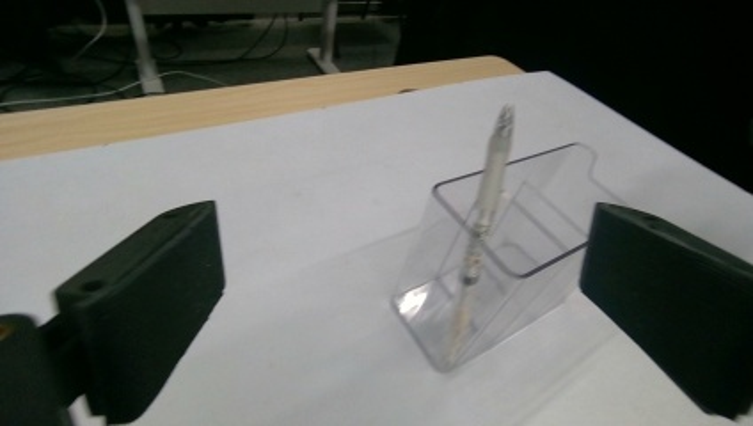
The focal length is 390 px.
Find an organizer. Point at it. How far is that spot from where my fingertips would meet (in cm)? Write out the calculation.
Where the fingertips would meet: at (409, 238), depth ≈ 11.4 cm
Organizer: at (531, 249), depth ≈ 24.9 cm
Forward = object depth − fingertip depth = 24.9 − 11.4 = 13.5 cm
Right of the fingertips ≈ 9.1 cm
Down from the fingertips ≈ 1.6 cm
Distance = √(forward² + right² + down²) = √(13.5² + 9.1² + 1.6²) = 16.4 cm
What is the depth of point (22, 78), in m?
1.360
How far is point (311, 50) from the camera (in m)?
1.825
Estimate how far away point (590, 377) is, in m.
0.247
